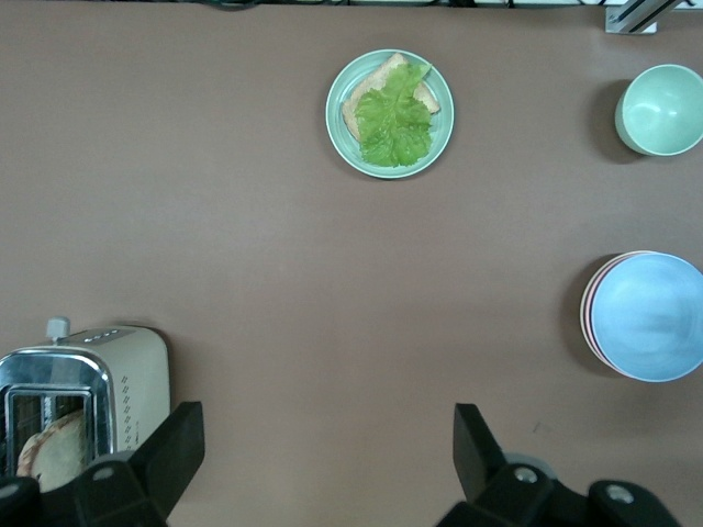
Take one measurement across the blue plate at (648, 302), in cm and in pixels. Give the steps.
True span ≈ 19.7 cm
Edges: (646, 254), (646, 380)
Span in the image = 380 − 254 = 126 px
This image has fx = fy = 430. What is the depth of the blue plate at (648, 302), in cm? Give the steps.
Depth = focal length × true span / span in the image = 430 × 19.7 / 126 = 67.2 cm
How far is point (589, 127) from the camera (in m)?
0.679
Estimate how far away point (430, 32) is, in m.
0.672
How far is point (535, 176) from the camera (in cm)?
68.1
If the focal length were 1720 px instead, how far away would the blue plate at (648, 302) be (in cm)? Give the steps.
Depth = focal length × true span / span in the image = 1720 × 19.7 / 126 = 268.9 cm
